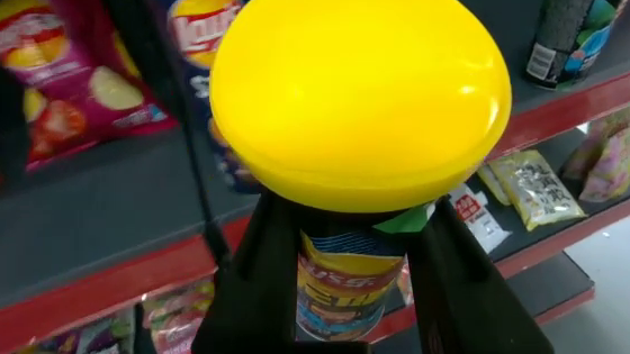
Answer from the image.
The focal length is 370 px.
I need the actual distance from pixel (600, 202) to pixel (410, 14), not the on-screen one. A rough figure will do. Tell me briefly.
About 93 cm apart.

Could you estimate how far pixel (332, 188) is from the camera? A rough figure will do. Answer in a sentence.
Its depth is about 6 cm.

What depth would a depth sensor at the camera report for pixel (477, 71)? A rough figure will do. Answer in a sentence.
Its depth is about 7 cm.

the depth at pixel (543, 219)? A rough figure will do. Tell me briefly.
Around 74 cm.

